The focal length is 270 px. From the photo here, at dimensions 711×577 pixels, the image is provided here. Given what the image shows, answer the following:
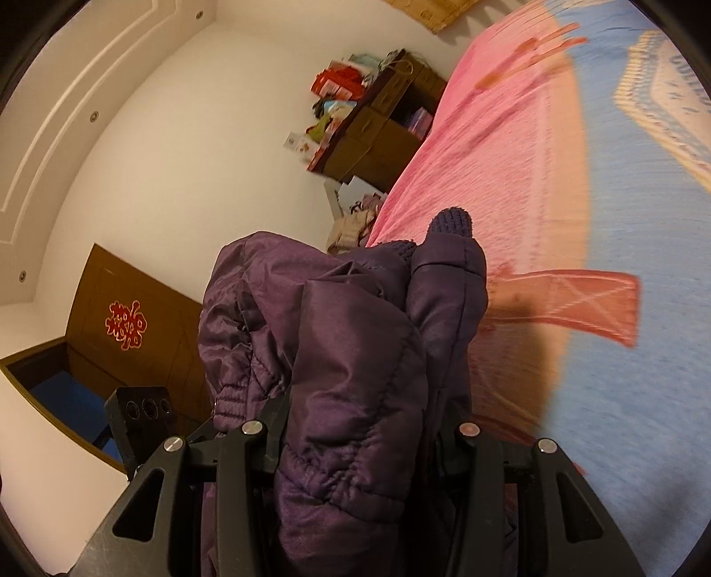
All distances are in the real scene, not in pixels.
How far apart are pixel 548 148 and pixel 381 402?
267 mm

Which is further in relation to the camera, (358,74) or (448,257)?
(358,74)

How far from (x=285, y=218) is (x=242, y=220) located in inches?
11.32

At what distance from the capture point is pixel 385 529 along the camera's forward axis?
6.4cm

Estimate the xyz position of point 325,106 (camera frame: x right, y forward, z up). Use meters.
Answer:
(-0.230, 1.541, 1.389)

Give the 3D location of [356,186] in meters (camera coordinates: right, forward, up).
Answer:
(-0.012, 1.647, 0.762)

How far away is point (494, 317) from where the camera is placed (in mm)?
183

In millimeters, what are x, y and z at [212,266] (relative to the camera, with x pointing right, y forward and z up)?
(-944, 1588, 254)

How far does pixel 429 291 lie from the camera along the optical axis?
10.7 centimetres

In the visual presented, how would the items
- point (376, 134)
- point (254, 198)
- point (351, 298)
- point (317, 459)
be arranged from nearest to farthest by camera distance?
1. point (317, 459)
2. point (351, 298)
3. point (376, 134)
4. point (254, 198)

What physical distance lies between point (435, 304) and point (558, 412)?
0.098 meters

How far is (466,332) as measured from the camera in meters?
0.103

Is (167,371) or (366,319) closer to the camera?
(366,319)

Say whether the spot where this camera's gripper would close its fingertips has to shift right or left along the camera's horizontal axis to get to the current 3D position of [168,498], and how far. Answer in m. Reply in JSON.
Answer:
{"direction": "left", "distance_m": 0.053}

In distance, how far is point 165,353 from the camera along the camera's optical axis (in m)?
1.429

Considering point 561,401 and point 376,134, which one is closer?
point 561,401

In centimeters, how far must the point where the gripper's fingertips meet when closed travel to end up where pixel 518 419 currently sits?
9.7

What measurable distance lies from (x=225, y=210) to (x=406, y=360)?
1848mm

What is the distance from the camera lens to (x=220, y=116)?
1461mm

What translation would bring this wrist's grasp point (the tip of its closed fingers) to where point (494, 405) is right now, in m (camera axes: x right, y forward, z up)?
(0.085, 0.021, -0.026)

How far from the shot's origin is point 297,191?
172.8 centimetres

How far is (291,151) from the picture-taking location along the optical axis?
1676mm

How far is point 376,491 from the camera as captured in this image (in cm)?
6.7

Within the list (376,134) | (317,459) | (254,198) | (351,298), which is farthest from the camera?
(254,198)

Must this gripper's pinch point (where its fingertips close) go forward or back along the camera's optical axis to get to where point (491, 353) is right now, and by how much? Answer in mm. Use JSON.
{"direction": "forward", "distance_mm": 42}

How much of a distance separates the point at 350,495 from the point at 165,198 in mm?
2029

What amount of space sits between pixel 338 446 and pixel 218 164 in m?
1.996
